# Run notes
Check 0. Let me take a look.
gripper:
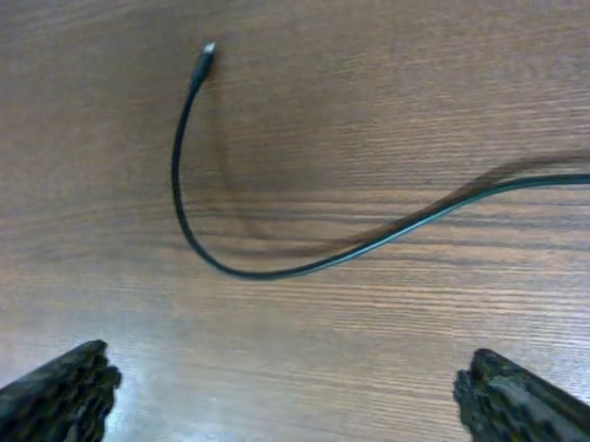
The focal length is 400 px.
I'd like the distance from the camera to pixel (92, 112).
28.1 cm.
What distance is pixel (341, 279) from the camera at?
21.8 cm.
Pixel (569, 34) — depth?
18.6 cm.
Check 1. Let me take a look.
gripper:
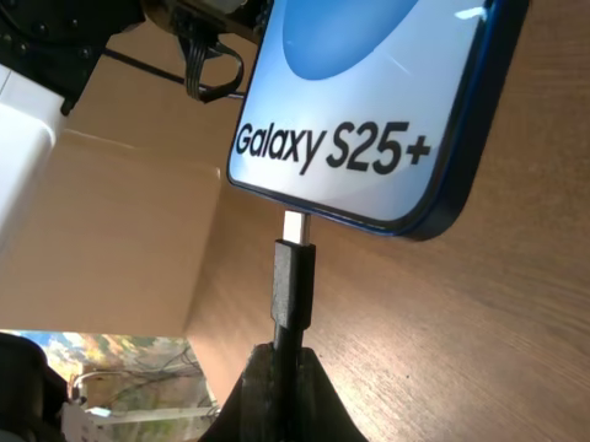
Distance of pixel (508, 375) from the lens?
29.7 cm.
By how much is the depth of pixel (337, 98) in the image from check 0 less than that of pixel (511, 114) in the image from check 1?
11.0 cm.
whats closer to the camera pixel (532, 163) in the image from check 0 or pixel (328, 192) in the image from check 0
Pixel (532, 163) in the image from check 0.
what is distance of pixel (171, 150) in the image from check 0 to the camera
25.8 cm.
